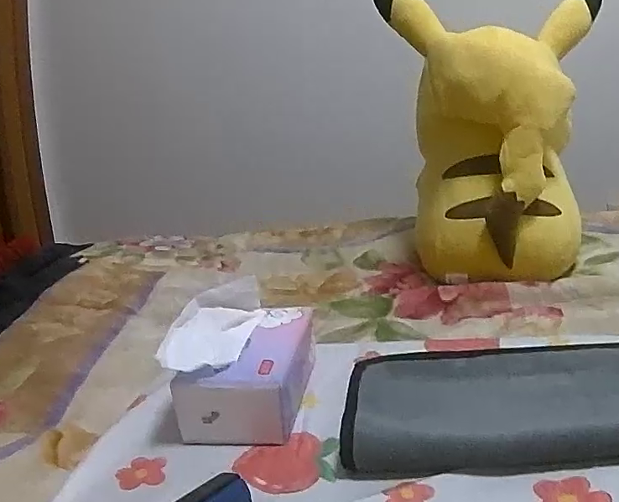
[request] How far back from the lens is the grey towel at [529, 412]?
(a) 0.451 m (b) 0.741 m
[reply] (a)
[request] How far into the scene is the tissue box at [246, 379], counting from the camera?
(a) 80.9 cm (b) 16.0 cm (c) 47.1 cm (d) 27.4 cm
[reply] (c)
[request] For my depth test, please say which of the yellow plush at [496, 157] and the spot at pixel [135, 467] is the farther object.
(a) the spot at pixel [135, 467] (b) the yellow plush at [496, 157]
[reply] (b)
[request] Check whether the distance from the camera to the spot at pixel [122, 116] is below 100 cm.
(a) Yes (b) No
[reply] (b)
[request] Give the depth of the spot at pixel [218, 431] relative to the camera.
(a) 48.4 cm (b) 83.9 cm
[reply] (a)
